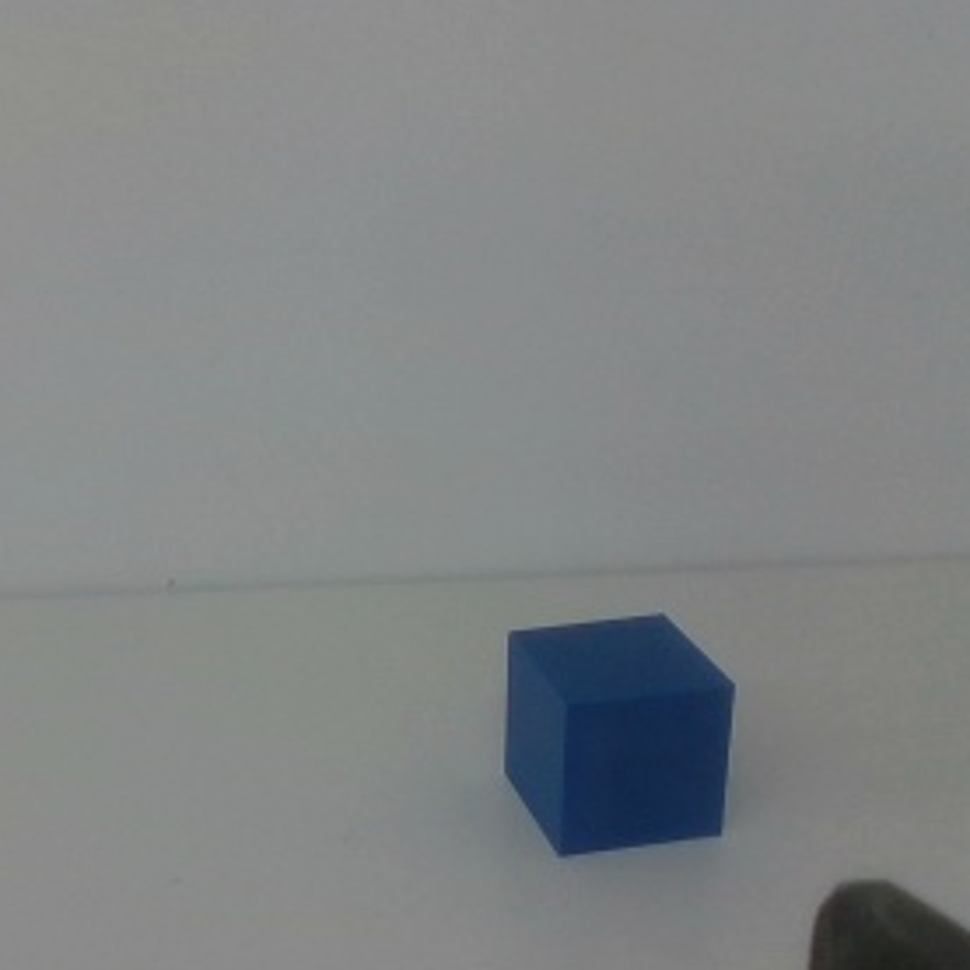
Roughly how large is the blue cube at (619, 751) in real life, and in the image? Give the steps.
Physical span ≈ 6.8 cm
Edges: (619, 621), (619, 845)
Span in the image = 845 - 621 = 224 px
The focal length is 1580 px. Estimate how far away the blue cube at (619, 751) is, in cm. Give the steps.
Depth = focal length × physical span / span in the image = 1580 × 6.8 / 224 = 48.0 cm
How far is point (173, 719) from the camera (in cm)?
55.4
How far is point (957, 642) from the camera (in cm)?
58.1
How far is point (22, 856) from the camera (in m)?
0.480
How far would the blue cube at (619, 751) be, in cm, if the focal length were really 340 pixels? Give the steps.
Depth = focal length × physical span / span in the image = 340 × 6.8 / 224 = 10.3 cm
